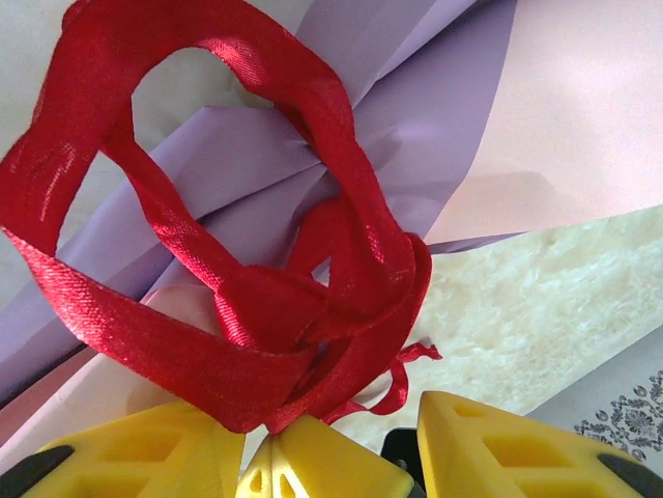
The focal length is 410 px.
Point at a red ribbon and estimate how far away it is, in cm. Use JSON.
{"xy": [254, 376], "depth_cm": 7.8}
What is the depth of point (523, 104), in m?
0.093
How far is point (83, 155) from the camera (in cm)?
7.9
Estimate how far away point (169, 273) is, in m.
0.089
